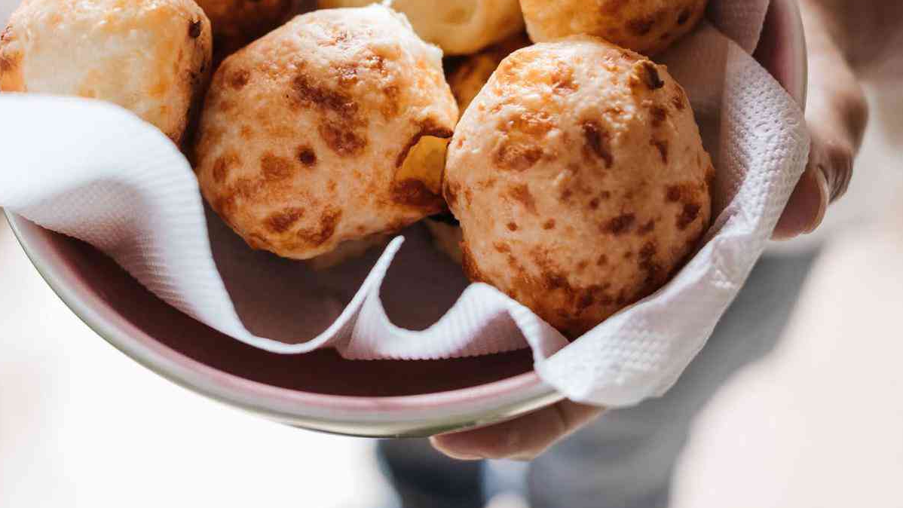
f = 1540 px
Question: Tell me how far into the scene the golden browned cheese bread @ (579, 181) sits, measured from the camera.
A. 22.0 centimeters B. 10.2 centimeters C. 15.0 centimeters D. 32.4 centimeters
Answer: D

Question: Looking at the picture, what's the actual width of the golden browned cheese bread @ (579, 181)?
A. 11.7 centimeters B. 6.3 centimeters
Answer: B

